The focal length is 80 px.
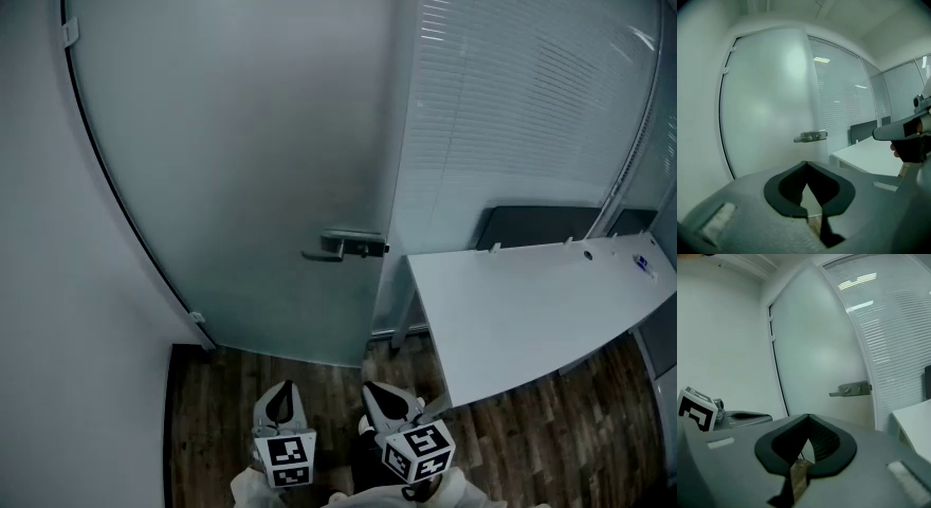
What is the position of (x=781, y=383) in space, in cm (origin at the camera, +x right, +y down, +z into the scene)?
(-25.6, 3.4, 95.6)

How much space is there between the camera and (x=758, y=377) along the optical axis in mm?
992

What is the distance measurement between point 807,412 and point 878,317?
0.998 meters

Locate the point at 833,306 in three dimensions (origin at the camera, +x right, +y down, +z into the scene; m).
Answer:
(0.245, -0.614, 0.523)

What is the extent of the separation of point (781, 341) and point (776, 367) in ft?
1.017

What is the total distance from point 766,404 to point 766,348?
710mm

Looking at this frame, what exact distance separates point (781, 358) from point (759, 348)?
1.509ft

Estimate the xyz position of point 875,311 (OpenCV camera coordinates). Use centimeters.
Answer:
(50.8, -49.1, 36.4)

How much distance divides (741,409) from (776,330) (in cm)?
99.0

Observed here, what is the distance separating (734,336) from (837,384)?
1296mm

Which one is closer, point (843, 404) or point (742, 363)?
point (843, 404)

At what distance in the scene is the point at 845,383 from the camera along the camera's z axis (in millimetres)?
586

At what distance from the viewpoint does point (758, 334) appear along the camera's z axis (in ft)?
3.543

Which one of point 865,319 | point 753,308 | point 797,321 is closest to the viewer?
point 865,319

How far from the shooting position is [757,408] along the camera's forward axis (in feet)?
2.971

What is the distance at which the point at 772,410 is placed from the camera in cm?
97.0

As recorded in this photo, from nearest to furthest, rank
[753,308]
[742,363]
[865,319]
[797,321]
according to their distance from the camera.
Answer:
[865,319] → [797,321] → [742,363] → [753,308]

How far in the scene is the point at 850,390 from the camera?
1.843 feet

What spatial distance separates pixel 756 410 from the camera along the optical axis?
0.887 m

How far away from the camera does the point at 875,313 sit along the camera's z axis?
36.8cm

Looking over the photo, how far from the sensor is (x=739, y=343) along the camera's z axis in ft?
2.815

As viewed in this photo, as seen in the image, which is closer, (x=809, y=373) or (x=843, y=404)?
(x=843, y=404)

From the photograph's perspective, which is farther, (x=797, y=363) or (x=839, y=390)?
(x=797, y=363)
